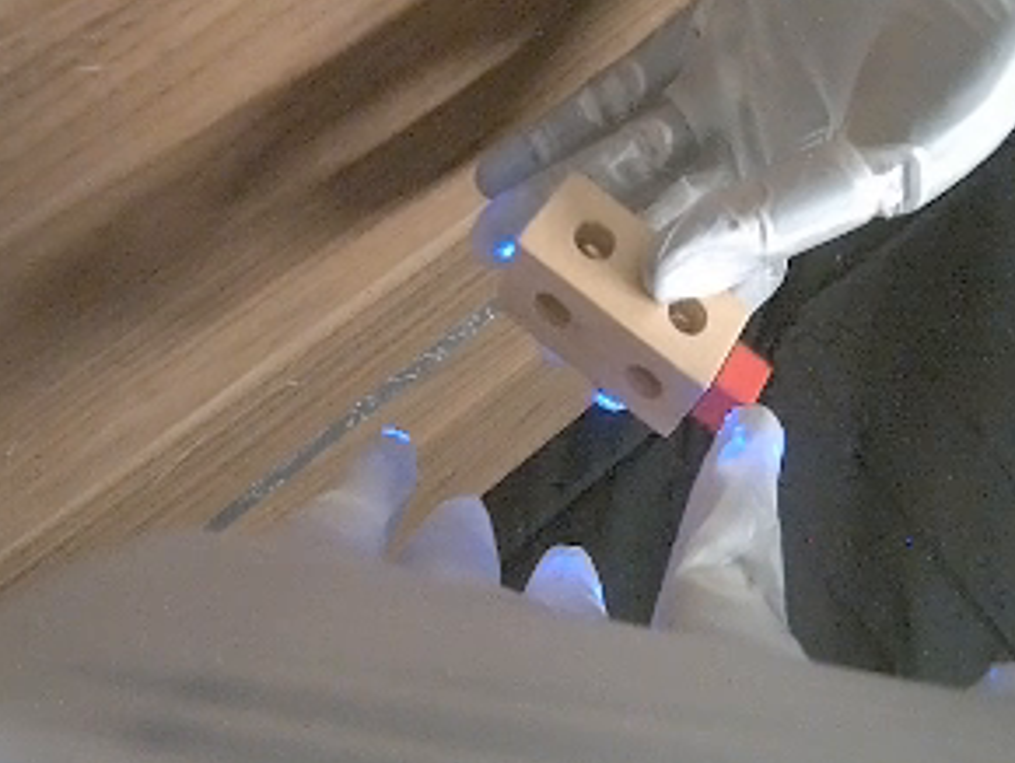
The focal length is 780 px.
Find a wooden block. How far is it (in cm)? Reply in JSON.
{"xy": [649, 348], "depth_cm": 22.8}
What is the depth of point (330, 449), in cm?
42.1
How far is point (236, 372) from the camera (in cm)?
31.7
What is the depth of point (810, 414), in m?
0.71
